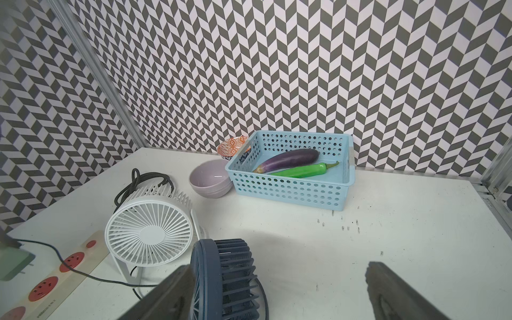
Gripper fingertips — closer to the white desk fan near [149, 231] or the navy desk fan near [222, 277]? The navy desk fan is the nearer one.
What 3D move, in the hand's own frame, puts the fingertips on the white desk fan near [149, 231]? The gripper should go 208 mm left, 140 mm down and 163 mm forward.
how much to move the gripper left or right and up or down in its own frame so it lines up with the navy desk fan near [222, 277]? The in-plane displacement from the gripper axis to the navy desk fan near [222, 277] amounts to 55 mm left and 97 mm down.
